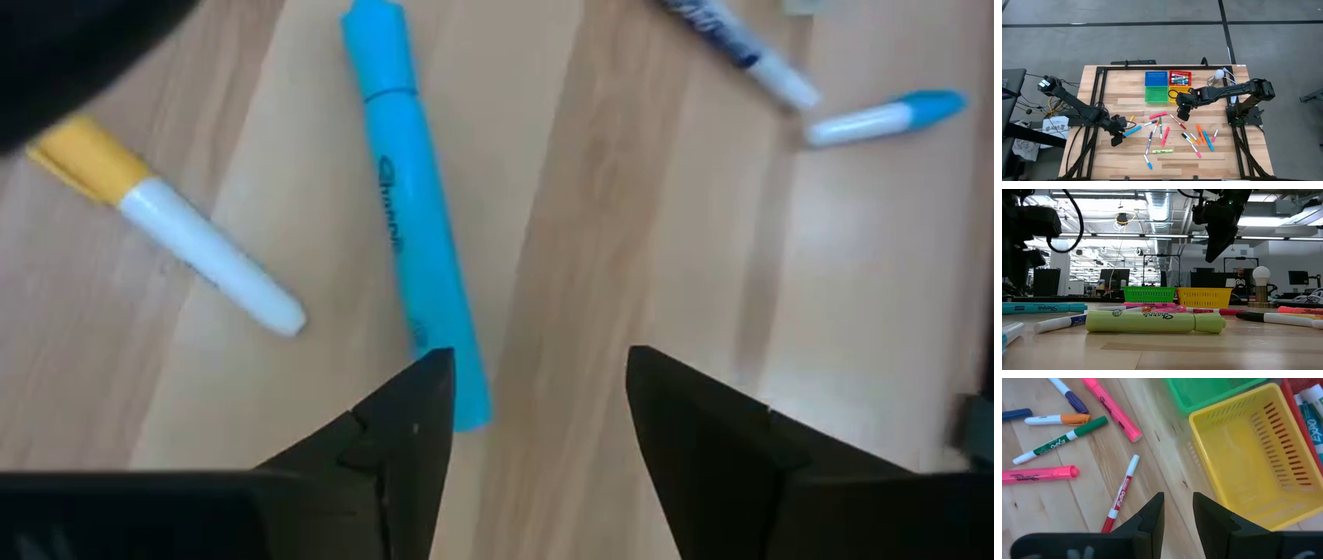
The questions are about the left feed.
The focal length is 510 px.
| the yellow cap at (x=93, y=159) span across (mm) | 21 |
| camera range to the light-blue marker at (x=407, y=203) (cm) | 14 |
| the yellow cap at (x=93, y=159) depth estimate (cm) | 12 |
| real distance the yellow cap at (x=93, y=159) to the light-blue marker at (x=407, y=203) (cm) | 7 |
